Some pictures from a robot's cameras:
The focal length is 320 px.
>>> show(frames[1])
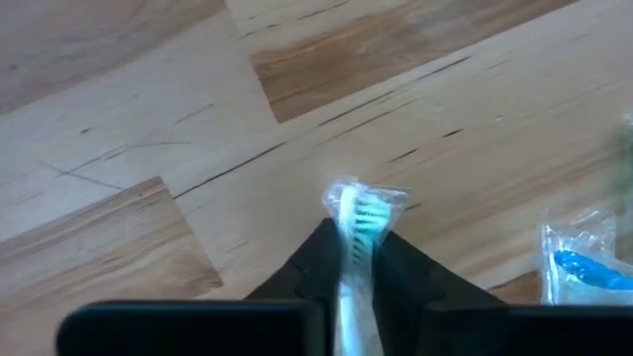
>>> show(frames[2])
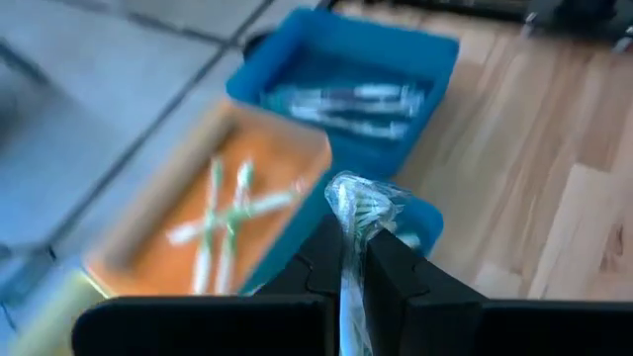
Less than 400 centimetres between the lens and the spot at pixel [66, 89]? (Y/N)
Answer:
Y
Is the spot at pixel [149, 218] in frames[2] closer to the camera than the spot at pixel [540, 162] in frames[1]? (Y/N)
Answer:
N
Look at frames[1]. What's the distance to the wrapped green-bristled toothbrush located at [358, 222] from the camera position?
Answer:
9.7 centimetres
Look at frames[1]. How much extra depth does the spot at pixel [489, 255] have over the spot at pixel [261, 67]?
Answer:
2.9 centimetres
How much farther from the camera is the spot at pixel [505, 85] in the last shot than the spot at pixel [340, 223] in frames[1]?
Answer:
30.9 centimetres
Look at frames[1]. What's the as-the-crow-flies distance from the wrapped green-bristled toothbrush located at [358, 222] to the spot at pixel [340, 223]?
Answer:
0.5 centimetres
